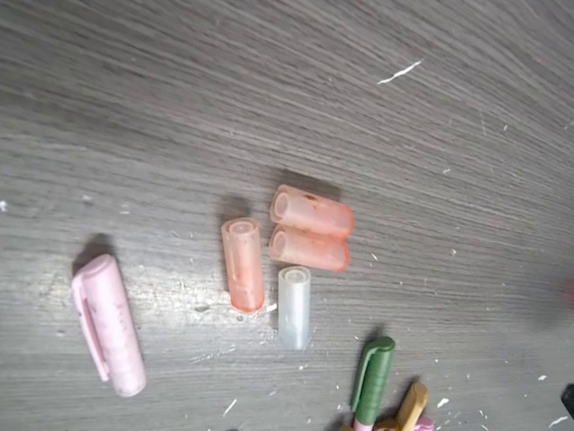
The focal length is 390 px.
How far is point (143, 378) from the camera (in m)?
0.17
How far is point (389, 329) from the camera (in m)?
0.24
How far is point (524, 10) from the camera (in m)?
0.19
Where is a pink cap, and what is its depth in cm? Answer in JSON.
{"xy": [95, 286], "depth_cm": 13.8}
